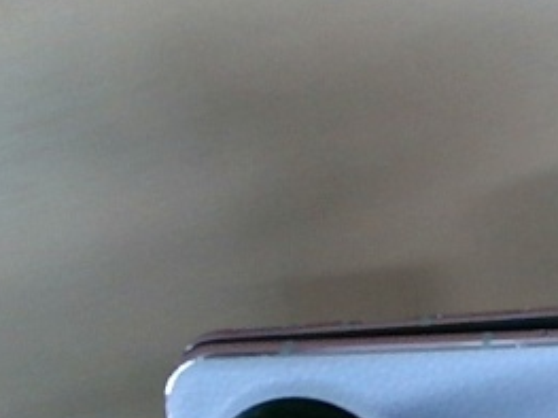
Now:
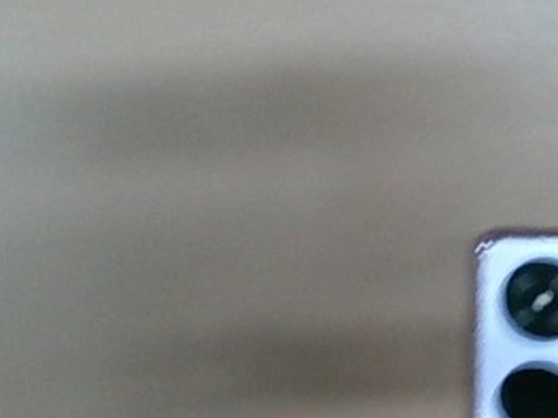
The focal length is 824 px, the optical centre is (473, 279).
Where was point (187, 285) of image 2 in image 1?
[340, 227]
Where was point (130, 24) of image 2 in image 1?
out of view
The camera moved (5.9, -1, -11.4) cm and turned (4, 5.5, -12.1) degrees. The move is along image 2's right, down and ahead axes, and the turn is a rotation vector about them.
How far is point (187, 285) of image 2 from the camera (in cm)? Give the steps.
Same point in image 1: (340, 227)
Lens distortion: small
With the camera's turn undone = (340, 227) rotated by (-4, -5.5, 12.1) degrees = (267, 248)
Shift in x = 267 - 187 = 80 px
Pixels from centre = 267 - 473 = -206 px
Depth = (focal length × move right - pixels from centre × move ahead) / shift = (824 × 5.9 - (-206) × (-11.4)) / 80 = (4861.6 - 2348.4) / 80 = 2513.2 / 80 = 31.4 cm
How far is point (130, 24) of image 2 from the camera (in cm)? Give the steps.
Same point in image 1: out of view, so can't triangulate
Depth ≈ 29.2 cm
